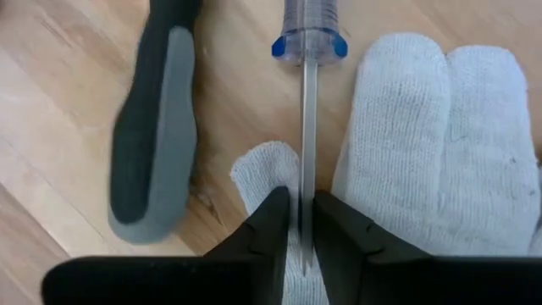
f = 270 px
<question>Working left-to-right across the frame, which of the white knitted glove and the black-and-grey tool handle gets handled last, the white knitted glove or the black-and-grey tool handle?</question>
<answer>the white knitted glove</answer>
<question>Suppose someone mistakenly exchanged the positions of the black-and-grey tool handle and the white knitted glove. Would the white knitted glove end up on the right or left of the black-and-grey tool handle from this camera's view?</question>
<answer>left</answer>
